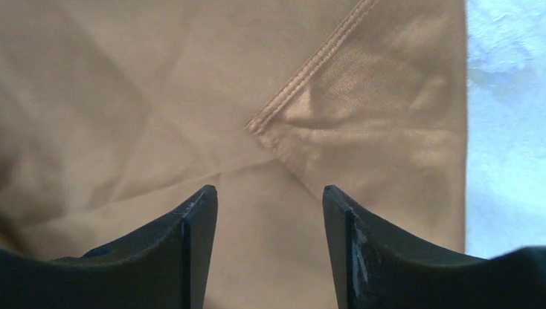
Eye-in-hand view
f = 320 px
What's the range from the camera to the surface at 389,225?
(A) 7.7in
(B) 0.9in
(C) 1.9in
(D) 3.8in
(D)
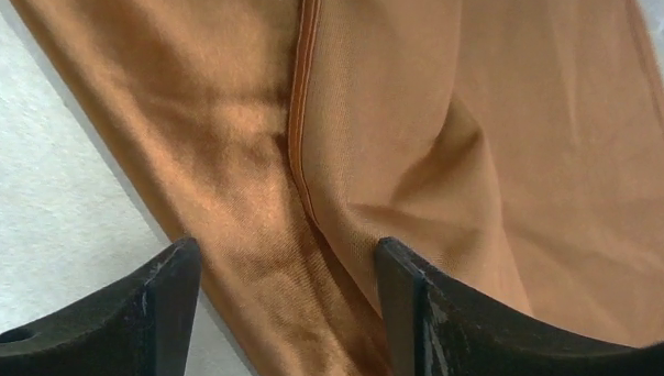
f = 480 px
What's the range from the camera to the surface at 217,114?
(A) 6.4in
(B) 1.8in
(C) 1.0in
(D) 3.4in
(A)
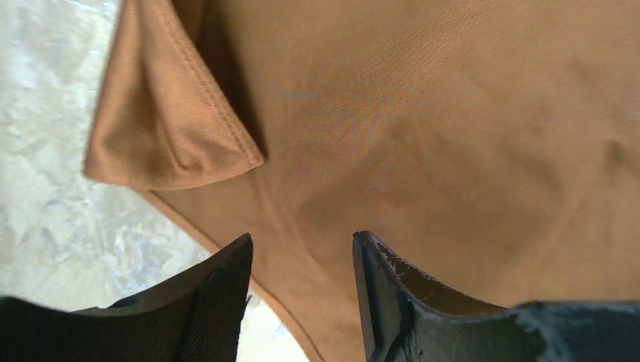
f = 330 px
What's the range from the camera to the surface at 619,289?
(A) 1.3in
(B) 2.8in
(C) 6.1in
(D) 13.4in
(C)
